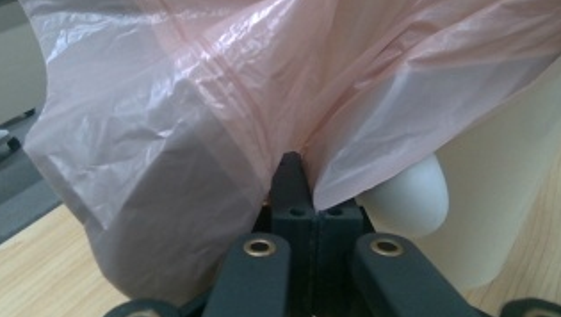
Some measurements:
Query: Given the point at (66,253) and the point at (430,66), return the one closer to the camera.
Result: the point at (430,66)
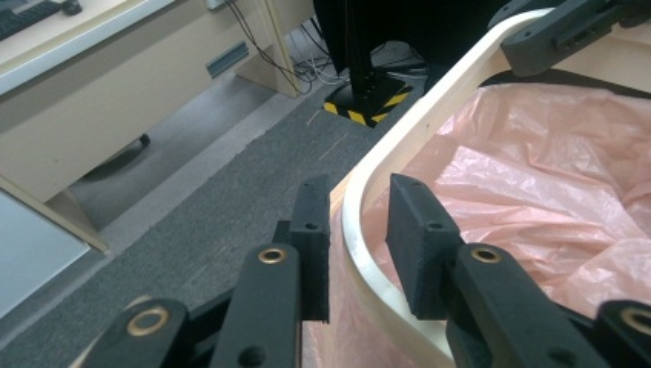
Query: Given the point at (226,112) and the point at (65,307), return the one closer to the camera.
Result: the point at (65,307)
